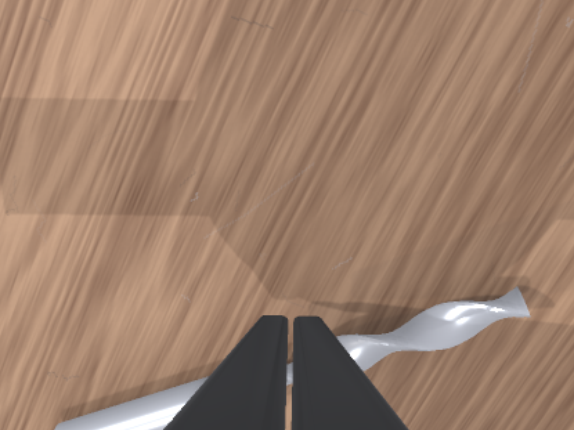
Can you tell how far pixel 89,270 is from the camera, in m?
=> 0.150 metres
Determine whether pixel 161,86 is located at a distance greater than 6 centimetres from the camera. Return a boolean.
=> true
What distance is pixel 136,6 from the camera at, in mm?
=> 130 millimetres
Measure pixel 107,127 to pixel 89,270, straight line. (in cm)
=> 2.8 centimetres
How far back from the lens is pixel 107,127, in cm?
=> 13.8 centimetres
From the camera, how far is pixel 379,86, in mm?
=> 135 millimetres
